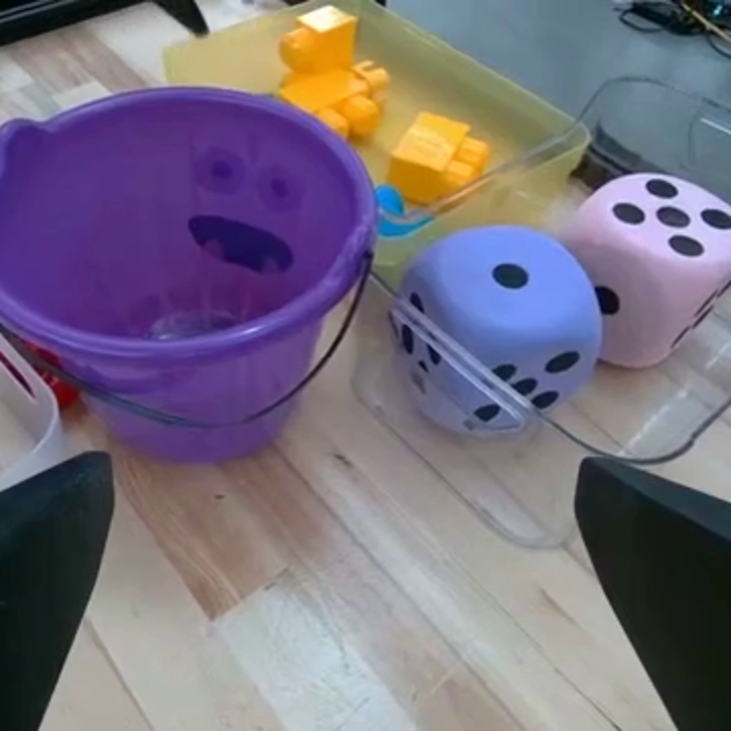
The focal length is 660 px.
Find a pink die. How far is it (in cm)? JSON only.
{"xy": [658, 236], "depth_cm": 33.7}
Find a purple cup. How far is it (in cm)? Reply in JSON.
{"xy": [171, 224], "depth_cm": 36.1}
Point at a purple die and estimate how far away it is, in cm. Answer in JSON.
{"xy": [496, 283], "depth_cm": 31.3}
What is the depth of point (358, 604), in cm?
30.4
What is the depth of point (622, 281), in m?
0.34
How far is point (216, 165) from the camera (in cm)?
34.0
